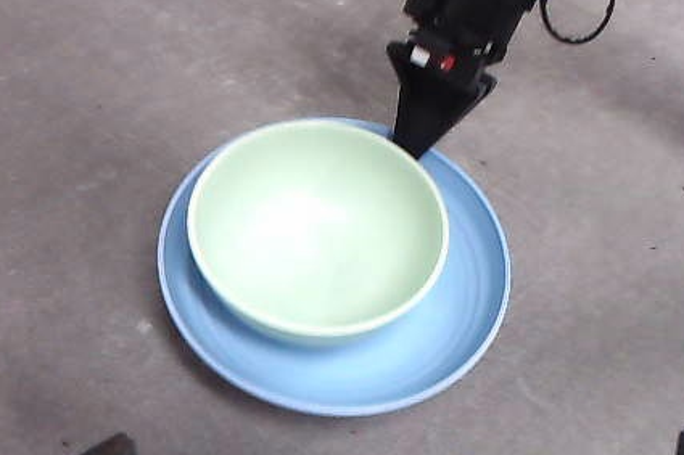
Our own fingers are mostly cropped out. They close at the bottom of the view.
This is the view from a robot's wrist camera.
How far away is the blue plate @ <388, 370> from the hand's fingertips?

It measures 318 millimetres.

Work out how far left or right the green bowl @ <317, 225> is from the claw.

63 millimetres left, more or less.

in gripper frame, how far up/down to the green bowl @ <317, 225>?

The TCP, moving up or down in the gripper frame to center on the green bowl @ <317, 225>, needs to go 68 millimetres down.

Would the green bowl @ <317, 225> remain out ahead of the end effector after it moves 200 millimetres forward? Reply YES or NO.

YES

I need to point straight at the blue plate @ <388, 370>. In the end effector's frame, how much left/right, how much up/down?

The gripper should go 14 millimetres left and 137 millimetres down.

